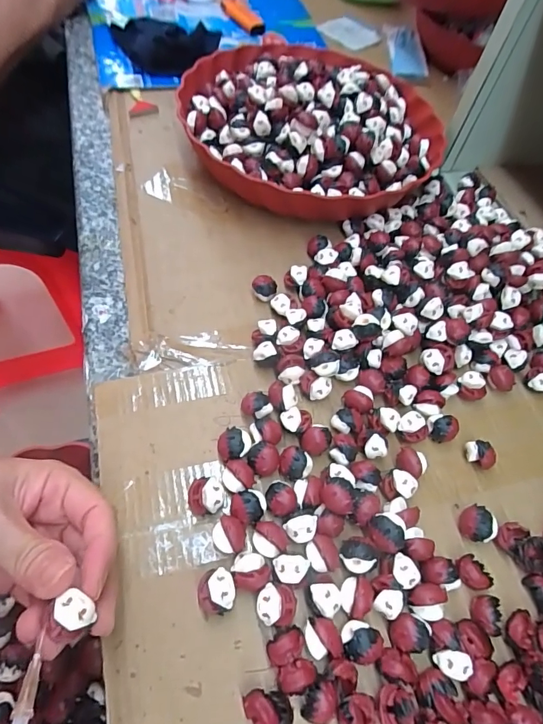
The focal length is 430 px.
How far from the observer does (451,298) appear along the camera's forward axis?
32.6cm

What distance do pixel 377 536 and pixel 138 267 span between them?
25.9cm

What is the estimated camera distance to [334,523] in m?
0.239

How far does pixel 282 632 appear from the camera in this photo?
0.717 ft

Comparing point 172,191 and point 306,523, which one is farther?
point 172,191

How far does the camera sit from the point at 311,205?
1.157 ft

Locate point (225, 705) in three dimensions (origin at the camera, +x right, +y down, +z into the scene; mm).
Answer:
(-22, 163, 204)

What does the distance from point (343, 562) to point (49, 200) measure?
2.173 ft

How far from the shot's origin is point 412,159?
1.259ft

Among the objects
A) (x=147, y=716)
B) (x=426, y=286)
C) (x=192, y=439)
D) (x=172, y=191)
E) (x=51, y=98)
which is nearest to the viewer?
(x=147, y=716)

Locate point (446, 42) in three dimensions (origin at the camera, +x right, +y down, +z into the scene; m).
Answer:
(0.224, -0.409, 0.552)

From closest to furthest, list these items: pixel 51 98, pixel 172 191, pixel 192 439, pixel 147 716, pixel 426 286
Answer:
pixel 147 716 → pixel 192 439 → pixel 426 286 → pixel 172 191 → pixel 51 98

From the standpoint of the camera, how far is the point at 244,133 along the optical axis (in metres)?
0.368

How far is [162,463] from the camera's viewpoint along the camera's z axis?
10.26 inches

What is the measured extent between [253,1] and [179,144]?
0.345 metres

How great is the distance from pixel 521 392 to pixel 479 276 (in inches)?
3.60

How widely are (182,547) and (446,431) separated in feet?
0.579

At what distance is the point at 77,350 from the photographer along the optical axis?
0.930 meters

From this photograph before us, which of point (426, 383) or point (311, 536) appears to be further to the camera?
point (426, 383)

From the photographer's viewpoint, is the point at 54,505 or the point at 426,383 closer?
the point at 54,505

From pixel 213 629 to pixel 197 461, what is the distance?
0.291 ft

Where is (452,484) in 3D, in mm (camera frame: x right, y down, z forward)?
(117, 79, 279)

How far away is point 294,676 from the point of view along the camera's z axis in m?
0.210
